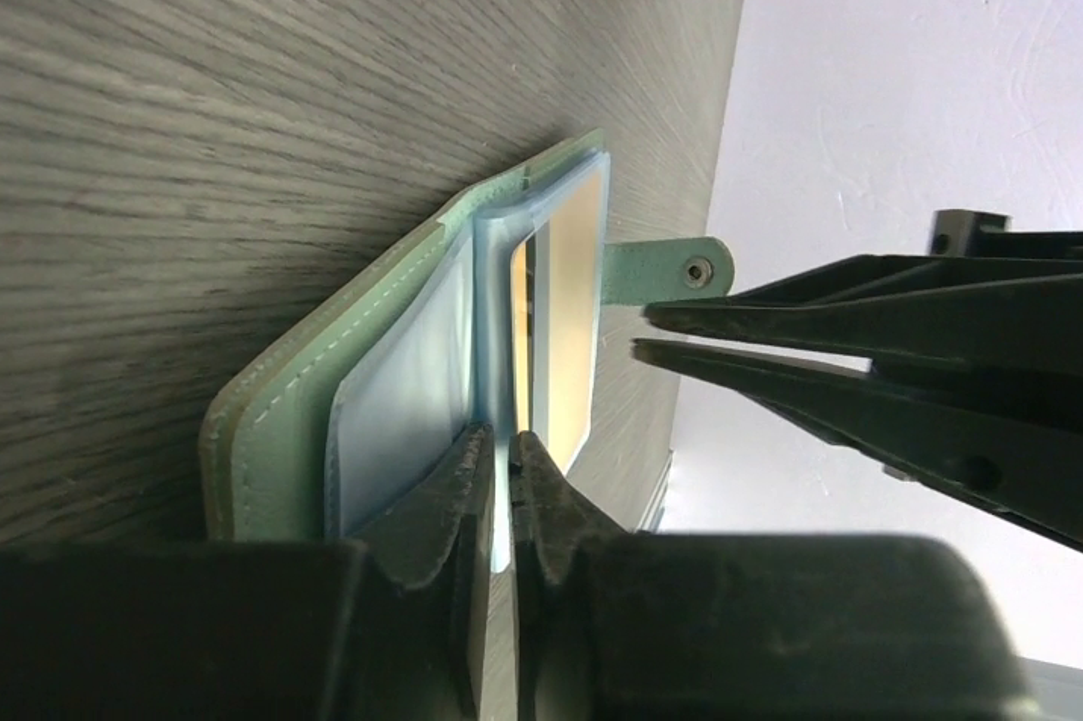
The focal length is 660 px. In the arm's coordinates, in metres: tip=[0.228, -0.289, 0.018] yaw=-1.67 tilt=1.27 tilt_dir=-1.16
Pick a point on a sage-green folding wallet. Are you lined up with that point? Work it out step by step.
Sage-green folding wallet: at (264, 432)
Spot straight below the gripper: (467, 435)
Error right in the picture ≈ -0.070 m
Error up in the picture ≈ 0.037 m
Picture right, in the arm's axes = (cos(yaw), sin(yaw)) = (cos(-1.67), sin(-1.67)) = (-0.099, -0.995)
Picture up, in the arm's axes = (-sin(yaw), cos(yaw)) = (0.995, -0.099)
Move = error right × picture right + error up × picture up = -0.070 × (-0.099, -0.995) + 0.037 × (0.995, -0.099) = (0.044, 0.066) m
New position = tip + move = (0.228, -0.289) + (0.044, 0.066) = (0.272, -0.223) m
Distance to move = √(0.044² + 0.066²) = 0.079 m
Lined up (within 0.02 m)? 0.079 ≥ 0.02, so no
